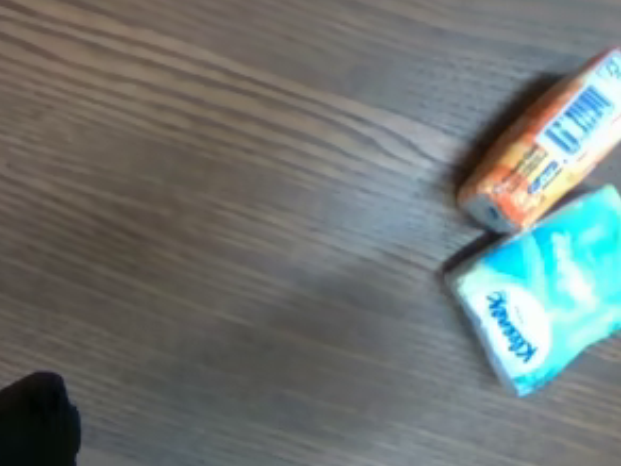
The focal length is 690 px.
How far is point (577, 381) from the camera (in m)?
0.291
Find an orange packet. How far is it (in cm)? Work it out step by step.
Position in the image: (558, 143)
Opposite edges: (526, 111), (587, 173)
Apparent span = √((587 − 526)² + (173 − 111)²) = 87 px
Actual span ≈ 3.2 cm
Depth = focal length × actual span / apparent span = 690 × 3.2 / 87 = 25.4 cm
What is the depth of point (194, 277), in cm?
27.5
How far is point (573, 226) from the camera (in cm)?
26.6
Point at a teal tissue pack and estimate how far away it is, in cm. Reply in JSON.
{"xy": [566, 281], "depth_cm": 26.2}
